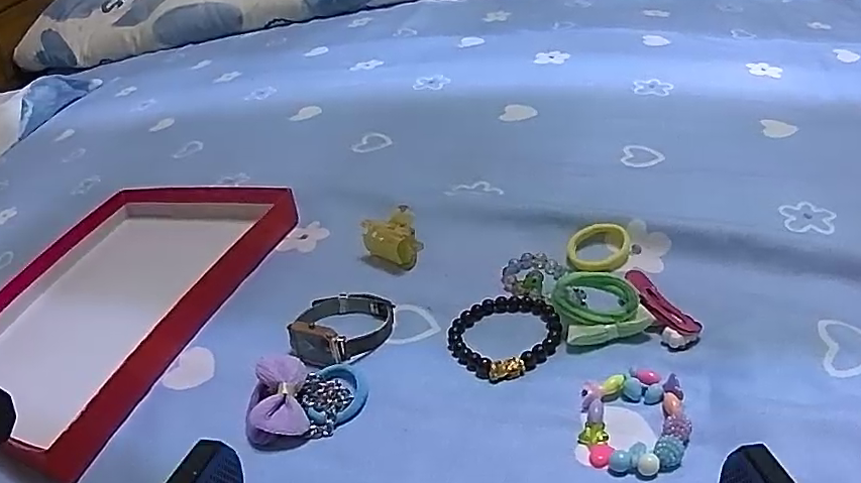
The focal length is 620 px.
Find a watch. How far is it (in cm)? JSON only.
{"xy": [314, 344], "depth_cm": 34.2}
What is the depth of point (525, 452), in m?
0.274
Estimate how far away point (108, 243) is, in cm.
51.3
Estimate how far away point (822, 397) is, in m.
0.265
